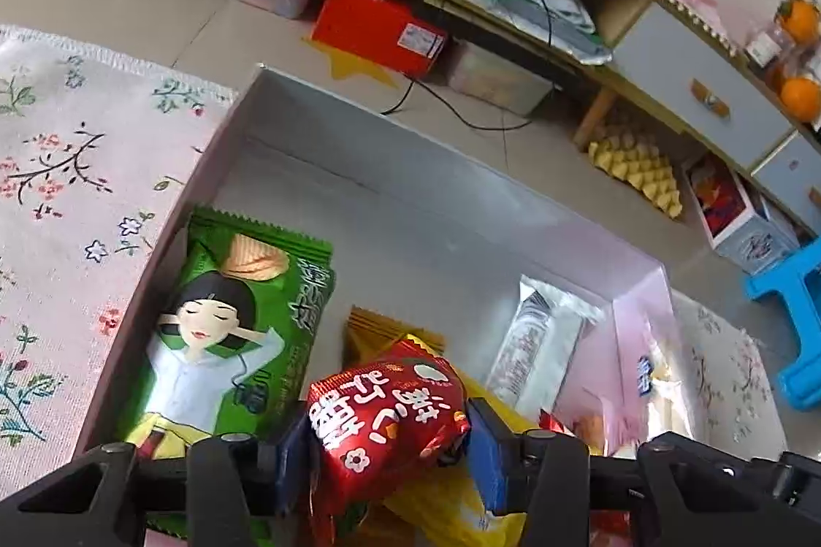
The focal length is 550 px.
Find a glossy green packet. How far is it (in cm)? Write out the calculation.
Pixel: (231, 345)
Edge pixels: (157, 323), (303, 374)
Apparent size = sqrt((303 - 157)^2 + (374 - 323)^2) = 155 px
Physical size ≈ 4.6 cm
Depth = focal length * physical size / apparent size = 550 * 4.6 / 155 = 16.3 cm
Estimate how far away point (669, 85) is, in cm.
88.3
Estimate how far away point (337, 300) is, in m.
0.229
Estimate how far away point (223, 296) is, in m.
0.157
